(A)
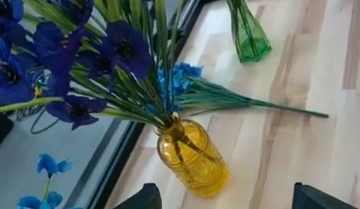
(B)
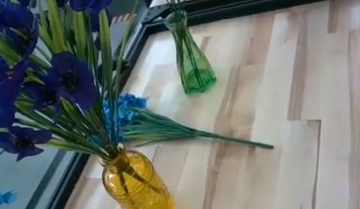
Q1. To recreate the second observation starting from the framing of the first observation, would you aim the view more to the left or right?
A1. right

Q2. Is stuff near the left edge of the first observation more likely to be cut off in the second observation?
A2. yes

